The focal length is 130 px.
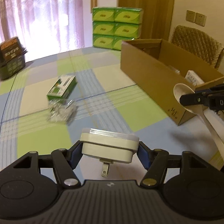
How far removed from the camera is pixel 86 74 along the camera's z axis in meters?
0.509

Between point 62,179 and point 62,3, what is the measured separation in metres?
1.621

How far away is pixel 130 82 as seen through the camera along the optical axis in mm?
481

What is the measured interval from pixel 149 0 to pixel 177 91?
858 millimetres

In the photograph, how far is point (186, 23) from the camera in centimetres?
72.9

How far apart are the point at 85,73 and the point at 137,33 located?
351 millimetres

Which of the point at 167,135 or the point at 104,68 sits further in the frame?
the point at 104,68

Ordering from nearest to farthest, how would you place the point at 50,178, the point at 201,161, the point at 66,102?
the point at 201,161 → the point at 50,178 → the point at 66,102

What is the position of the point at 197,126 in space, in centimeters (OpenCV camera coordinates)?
(25.0, 4.2, 33.6)

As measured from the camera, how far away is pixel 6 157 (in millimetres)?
246

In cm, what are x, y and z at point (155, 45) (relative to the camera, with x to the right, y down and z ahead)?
(19.3, -29.4, 52.1)

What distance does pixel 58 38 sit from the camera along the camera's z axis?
1302 millimetres

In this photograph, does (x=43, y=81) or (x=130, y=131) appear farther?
(x=43, y=81)

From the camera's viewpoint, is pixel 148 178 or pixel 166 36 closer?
pixel 148 178

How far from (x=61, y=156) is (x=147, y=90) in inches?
14.83

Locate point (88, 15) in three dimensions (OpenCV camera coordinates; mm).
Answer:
(-239, -986, 1100)

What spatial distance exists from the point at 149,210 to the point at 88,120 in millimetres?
315

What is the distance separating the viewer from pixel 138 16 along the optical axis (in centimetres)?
53.1

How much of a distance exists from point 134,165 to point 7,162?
30.5 cm

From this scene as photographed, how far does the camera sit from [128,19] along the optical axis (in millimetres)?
559

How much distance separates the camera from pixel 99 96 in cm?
41.7

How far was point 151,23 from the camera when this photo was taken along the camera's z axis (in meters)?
0.796

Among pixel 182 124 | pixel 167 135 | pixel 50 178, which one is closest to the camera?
pixel 50 178
